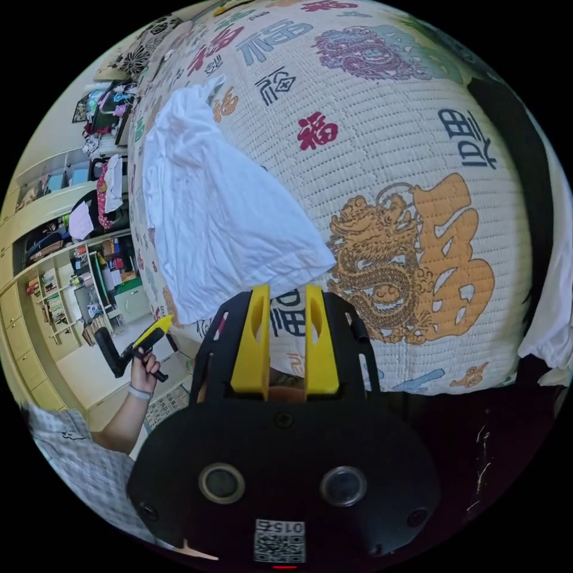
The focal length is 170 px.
From this vantage point, how far off is pixel column 279, row 225?
A. 35.6cm
B. 19.5cm
C. 64.8cm
D. 117.9cm
B. 19.5cm
Say the depth of pixel column 222, row 227.
A. 23.9cm
B. 44.6cm
A. 23.9cm
Could you estimate how far pixel column 260, row 236 is from the camera?
A. 20.9cm
B. 10.4cm
C. 41.9cm
A. 20.9cm
Pixel column 157, row 304 to pixel column 279, row 225, how far?
A. 127.9cm
B. 64.8cm
C. 32.8cm
D. 252.5cm
B. 64.8cm
depth from camera for pixel column 324, row 282
A. 30.2cm
B. 20.2cm
C. 13.5cm
B. 20.2cm
